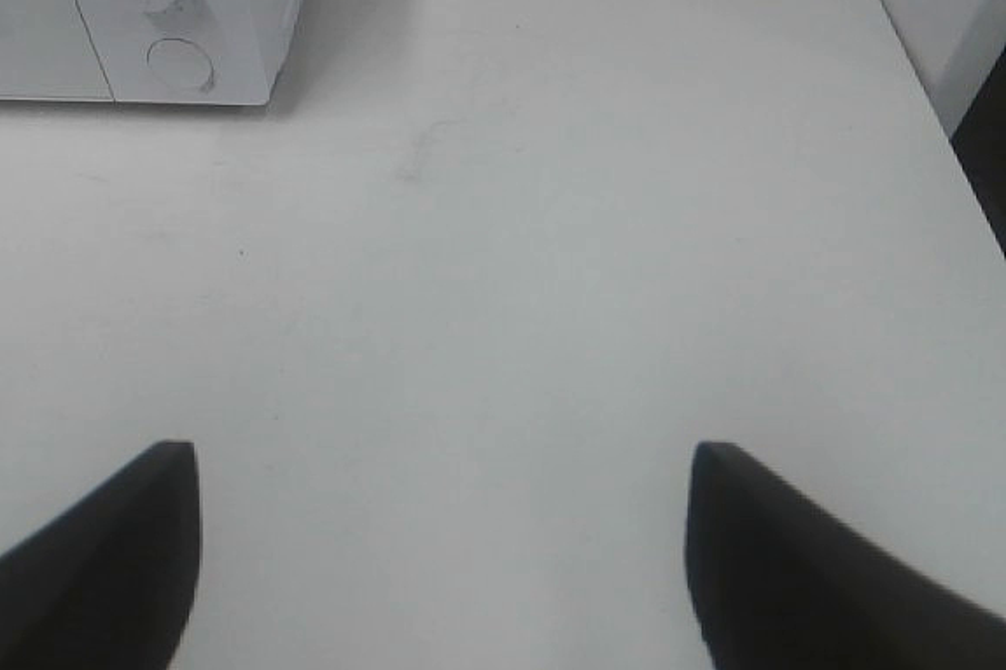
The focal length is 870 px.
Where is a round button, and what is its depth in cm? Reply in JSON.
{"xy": [179, 63], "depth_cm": 49.5}
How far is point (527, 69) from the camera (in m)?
0.563
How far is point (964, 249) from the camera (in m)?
0.461
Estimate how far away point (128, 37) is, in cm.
48.3
